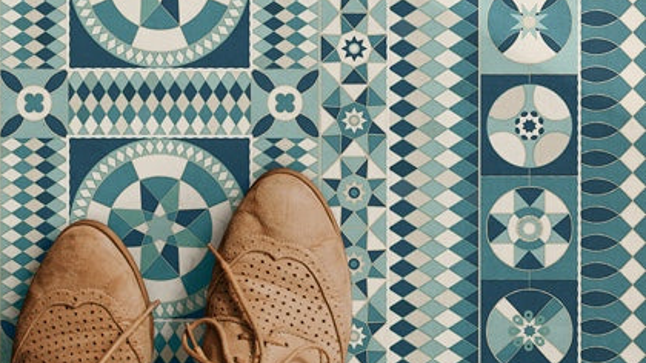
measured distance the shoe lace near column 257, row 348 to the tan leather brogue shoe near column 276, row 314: 2.6cm
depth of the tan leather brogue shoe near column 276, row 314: 107.6cm
